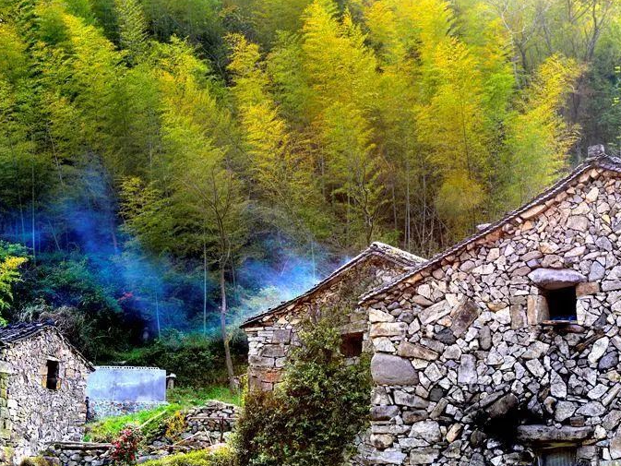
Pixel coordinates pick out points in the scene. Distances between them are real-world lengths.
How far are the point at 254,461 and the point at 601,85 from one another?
899 inches

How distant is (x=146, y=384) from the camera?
2017 centimetres

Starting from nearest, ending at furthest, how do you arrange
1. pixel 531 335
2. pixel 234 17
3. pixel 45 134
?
1. pixel 531 335
2. pixel 45 134
3. pixel 234 17

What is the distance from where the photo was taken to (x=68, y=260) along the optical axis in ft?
82.6

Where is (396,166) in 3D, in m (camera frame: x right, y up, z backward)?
(2.22, 1.72, -24.07)

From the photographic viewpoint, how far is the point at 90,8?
103ft

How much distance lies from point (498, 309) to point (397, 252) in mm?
3274

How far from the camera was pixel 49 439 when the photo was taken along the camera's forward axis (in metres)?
16.6

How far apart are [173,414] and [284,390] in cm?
561

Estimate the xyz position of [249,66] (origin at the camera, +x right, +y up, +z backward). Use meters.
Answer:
(-1.73, 4.71, -26.47)

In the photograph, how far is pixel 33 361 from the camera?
16.4 metres

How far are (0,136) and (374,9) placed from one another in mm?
11194

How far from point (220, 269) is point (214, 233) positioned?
1.68 m

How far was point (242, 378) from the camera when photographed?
1488cm

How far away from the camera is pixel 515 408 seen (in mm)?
9636

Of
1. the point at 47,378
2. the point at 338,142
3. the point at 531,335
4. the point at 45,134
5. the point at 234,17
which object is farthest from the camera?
the point at 234,17

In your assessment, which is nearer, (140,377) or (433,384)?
(433,384)

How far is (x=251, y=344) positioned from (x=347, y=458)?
262 cm

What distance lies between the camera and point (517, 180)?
21575mm

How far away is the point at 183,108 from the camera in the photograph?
81.2 ft

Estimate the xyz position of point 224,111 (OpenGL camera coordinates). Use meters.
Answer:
(-2.42, 3.44, -26.35)

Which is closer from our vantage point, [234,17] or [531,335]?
[531,335]

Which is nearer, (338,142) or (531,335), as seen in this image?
(531,335)
